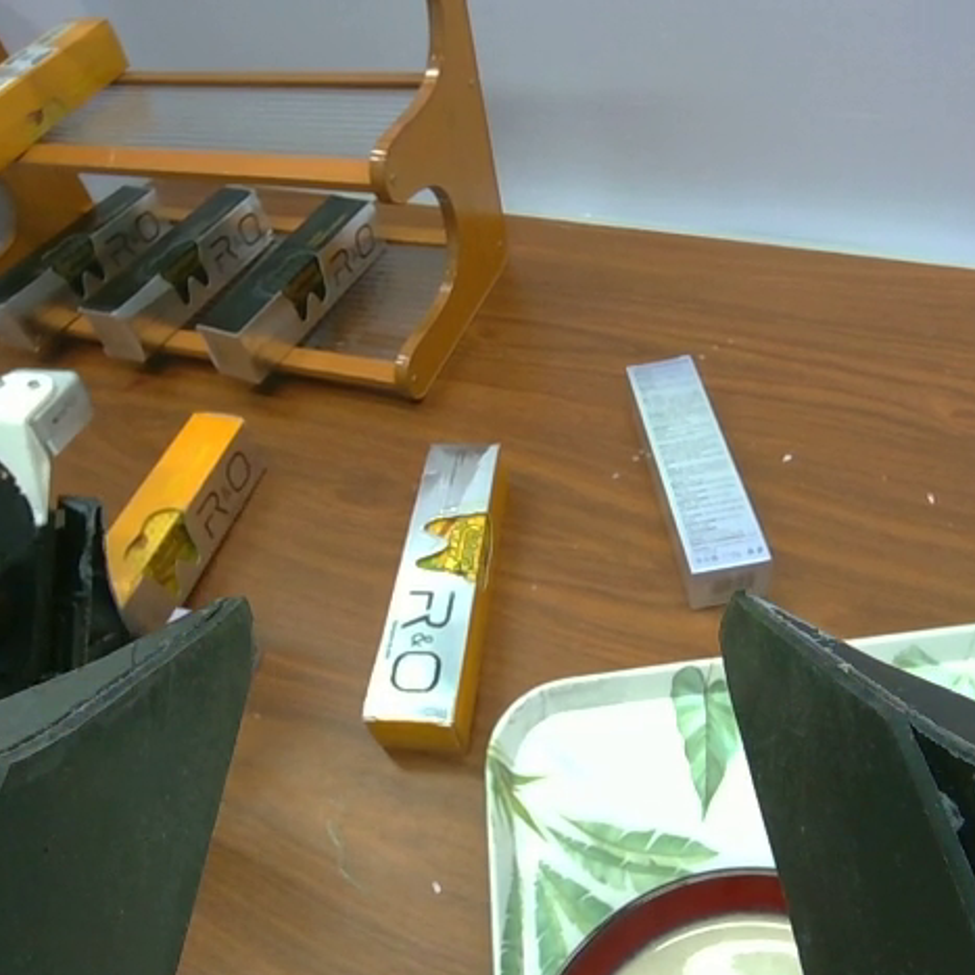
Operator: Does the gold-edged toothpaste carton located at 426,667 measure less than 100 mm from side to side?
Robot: yes
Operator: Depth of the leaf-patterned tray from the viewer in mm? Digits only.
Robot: 408
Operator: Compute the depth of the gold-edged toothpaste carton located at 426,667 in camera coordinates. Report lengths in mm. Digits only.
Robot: 423
